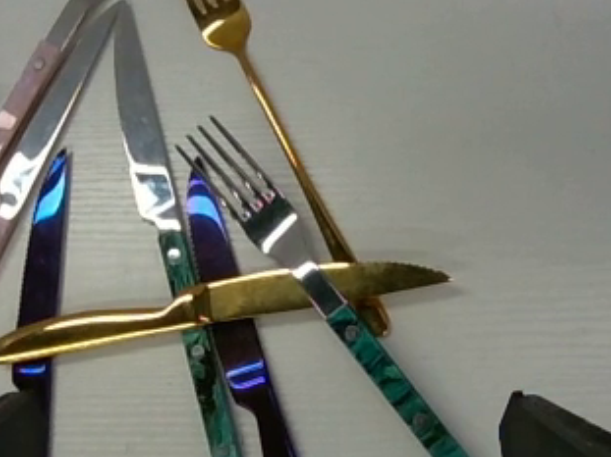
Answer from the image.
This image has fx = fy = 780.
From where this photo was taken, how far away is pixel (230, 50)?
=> I'd estimate 37.4 centimeters.
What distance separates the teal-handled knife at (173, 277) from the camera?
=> The camera is 35.4 centimeters from the teal-handled knife at (173, 277).
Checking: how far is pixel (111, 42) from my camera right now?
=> 38.5 centimeters or so.
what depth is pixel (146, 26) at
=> I'd say 38.4 centimeters.
